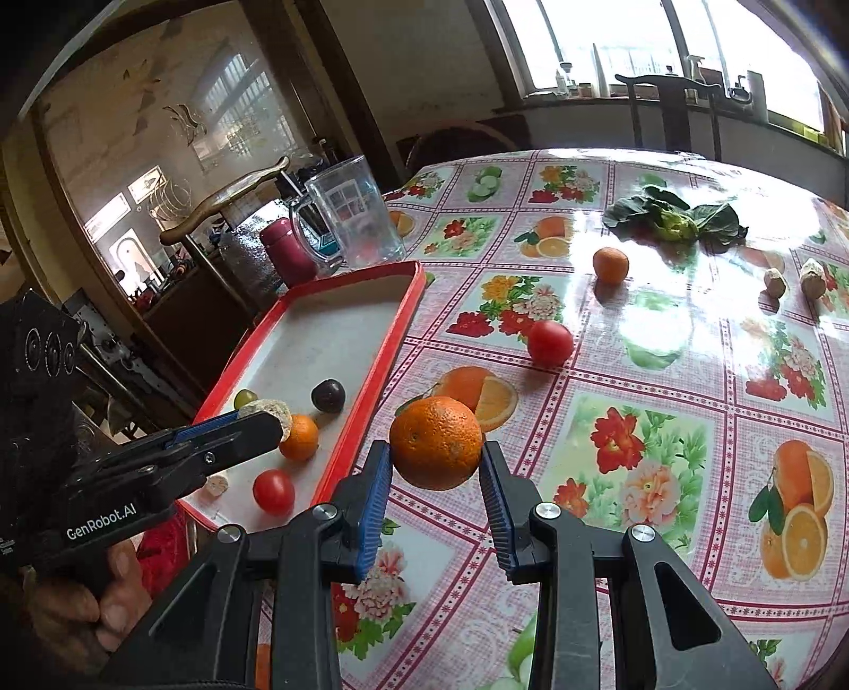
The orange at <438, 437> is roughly 34 mm across.
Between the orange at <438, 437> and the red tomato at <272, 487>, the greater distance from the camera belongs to the red tomato.
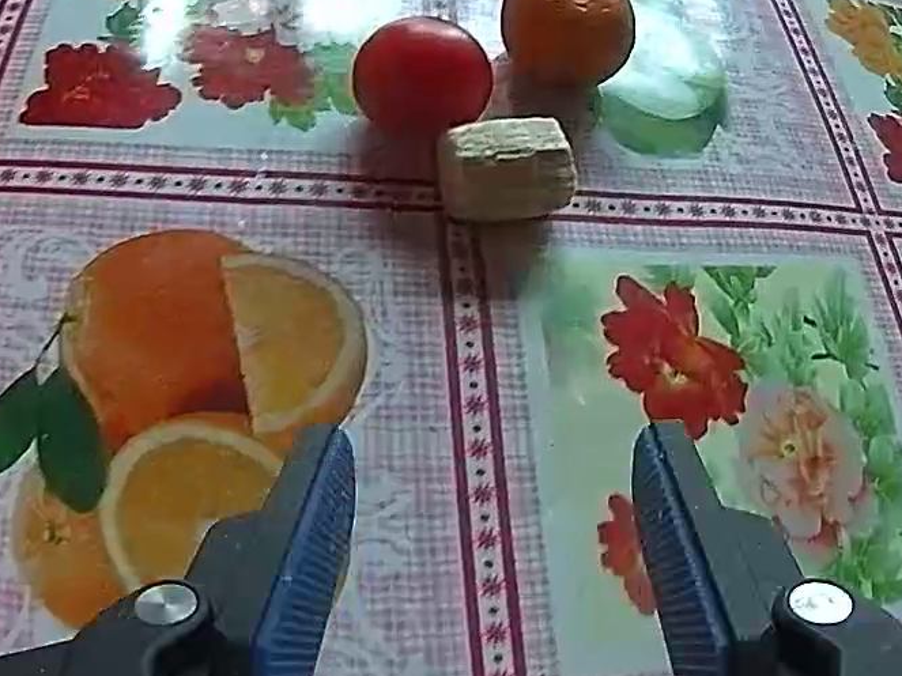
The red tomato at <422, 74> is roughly 33 mm across.
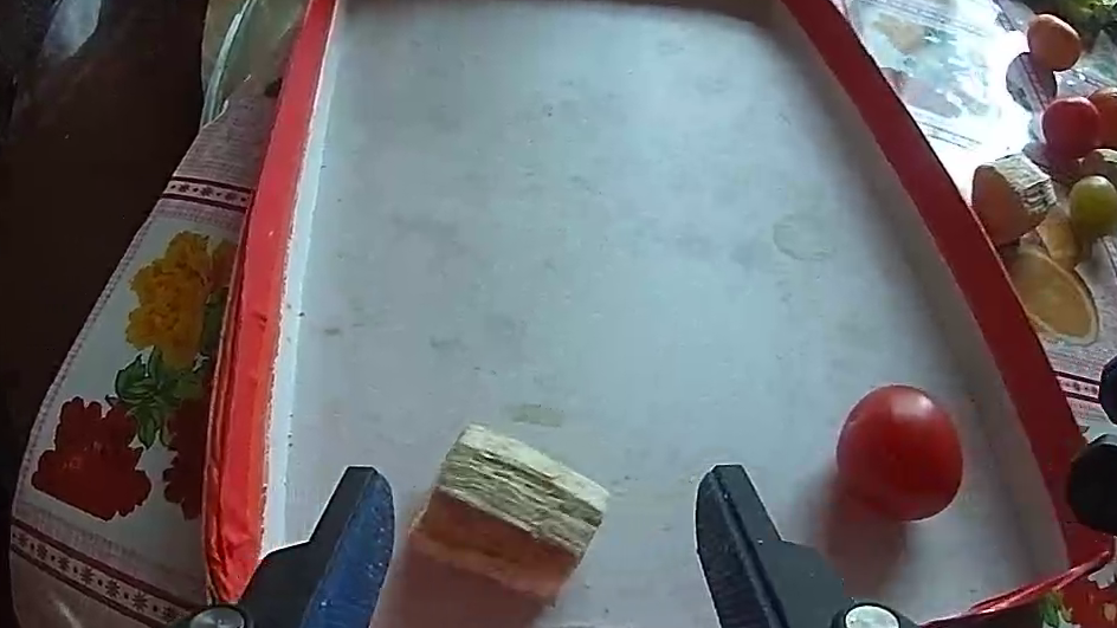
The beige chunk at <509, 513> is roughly 32 mm across.
